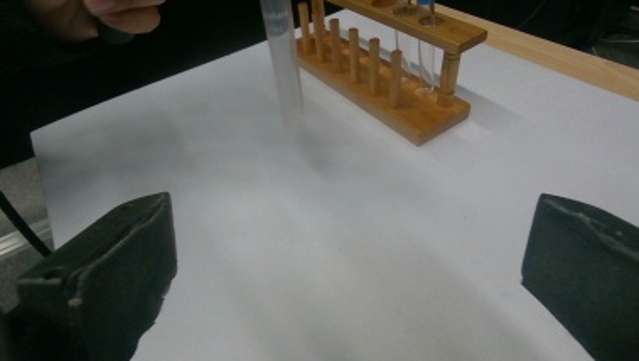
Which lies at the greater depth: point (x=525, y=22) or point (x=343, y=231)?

Point (x=525, y=22).

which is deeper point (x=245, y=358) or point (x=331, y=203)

Point (x=331, y=203).

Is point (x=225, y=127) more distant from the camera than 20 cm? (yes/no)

Yes.

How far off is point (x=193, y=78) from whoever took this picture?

46.3 cm.

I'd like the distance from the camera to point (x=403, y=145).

33.8 cm.

